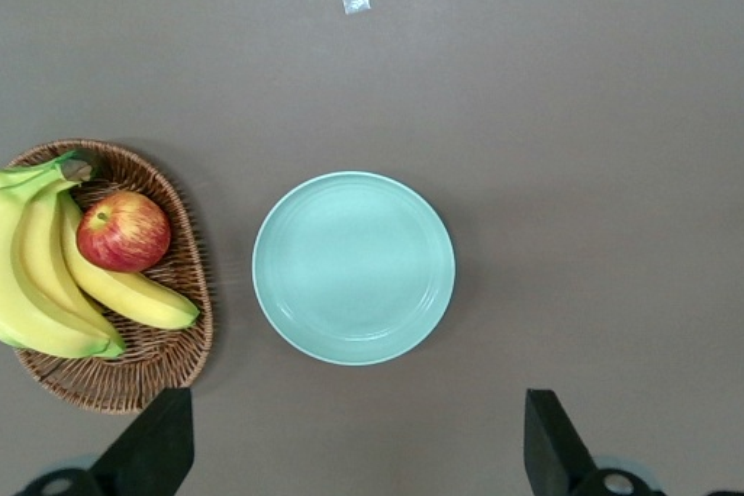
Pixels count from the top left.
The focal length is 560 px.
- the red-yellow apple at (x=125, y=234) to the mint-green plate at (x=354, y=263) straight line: 21.5 cm
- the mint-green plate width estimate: 19.8 cm
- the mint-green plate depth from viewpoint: 57.2 cm
